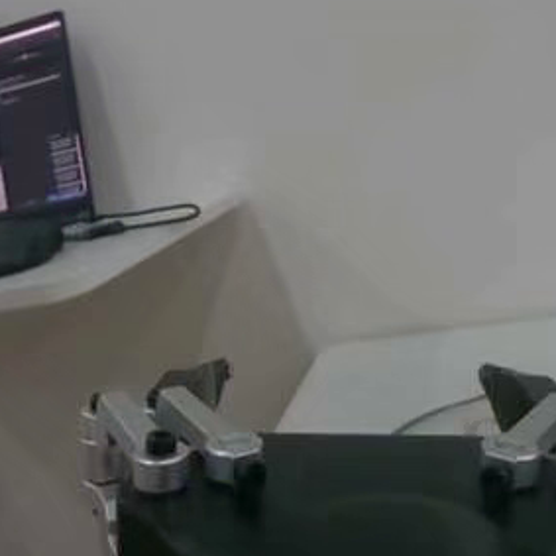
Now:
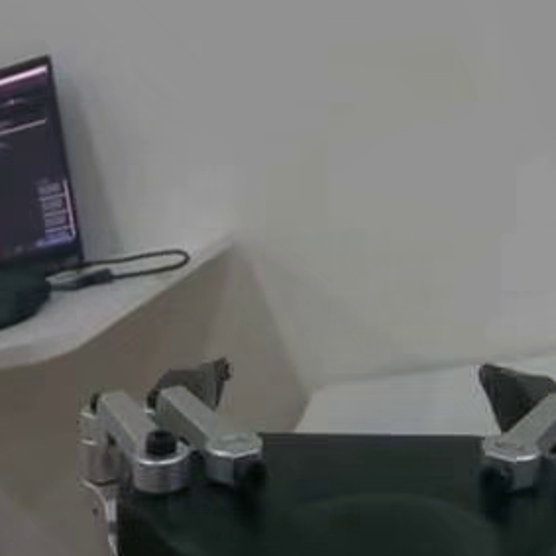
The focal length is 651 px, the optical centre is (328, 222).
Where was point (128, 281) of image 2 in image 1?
[141, 232]
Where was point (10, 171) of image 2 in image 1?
[22, 126]
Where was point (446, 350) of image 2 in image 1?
[449, 312]
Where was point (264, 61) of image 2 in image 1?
[277, 19]
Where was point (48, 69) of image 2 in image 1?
[60, 24]
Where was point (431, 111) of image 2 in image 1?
[443, 71]
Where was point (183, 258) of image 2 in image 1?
[194, 211]
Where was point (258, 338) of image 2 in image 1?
[265, 296]
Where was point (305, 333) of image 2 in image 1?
[312, 291]
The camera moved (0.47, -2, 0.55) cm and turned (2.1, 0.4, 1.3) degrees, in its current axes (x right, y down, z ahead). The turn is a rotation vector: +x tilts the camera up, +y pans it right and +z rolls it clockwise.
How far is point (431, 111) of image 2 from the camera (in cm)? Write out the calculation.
In image 1: (443, 71)
Lens distortion: small
Without the rotation = (443, 71) rotated by (-2.1, -0.4, -1.3) degrees = (434, 94)
Shift in y = 94 - 111 = -17 px
Pixels from centre = 94 - 222 = -128 px
Depth = (focal length * move down - pixels from centre * move ahead) / shift = (651 * (-2) - (-128) * 0.55) / (-17) = (-1302 - (-70.4)) / (-17) = -1231.6 / (-17) = 72.4 cm
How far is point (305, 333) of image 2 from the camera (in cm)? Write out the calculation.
In image 1: (312, 291)
Lens distortion: small
Without the rotation = (312, 291) rotated by (-2.1, -0.4, -1.3) degrees = (309, 316)
Shift in y = 316 - 333 = -17 px
Pixels from centre = 316 - 222 = 94 px
Depth = (focal length * move down - pixels from centre * move ahead) / shift = (651 * (-2) - 94 * 0.55) / (-17) = (-1302 - 51.7) / (-17) = -1353.7 / (-17) = 79.6 cm
